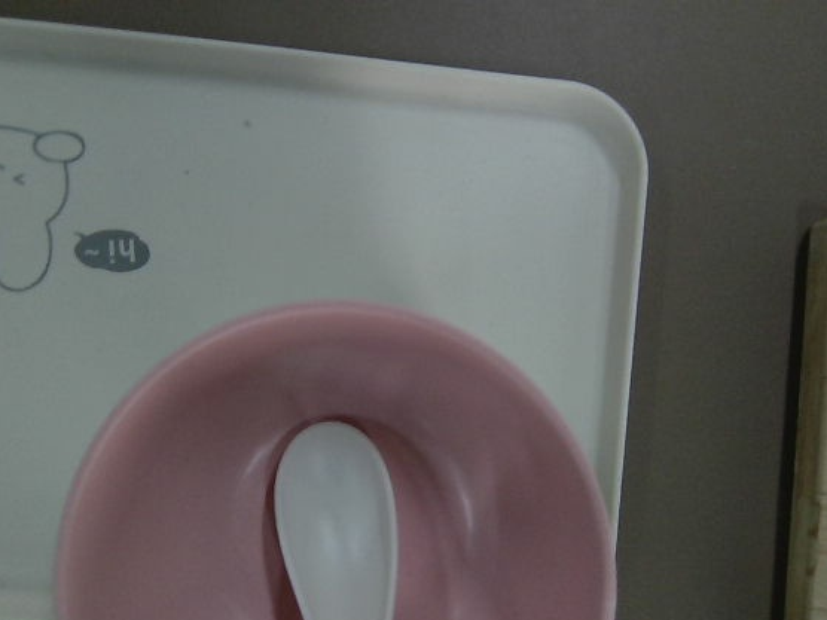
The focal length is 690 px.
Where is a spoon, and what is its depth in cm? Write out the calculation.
Pixel: (335, 521)
Edges: (286, 567), (396, 567)
Size in the image = 396 - 286 = 110 px
Actual size ≈ 3.7 cm
Distance = focal length * actual size / size in the image = 690 * 3.7 / 110 = 23.2 cm
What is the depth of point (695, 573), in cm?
27.5
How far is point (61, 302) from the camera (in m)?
0.264
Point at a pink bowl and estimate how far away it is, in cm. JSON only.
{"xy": [494, 561], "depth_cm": 22.5}
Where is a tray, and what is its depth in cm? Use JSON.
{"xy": [180, 185], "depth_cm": 26.7}
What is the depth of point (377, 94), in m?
0.271
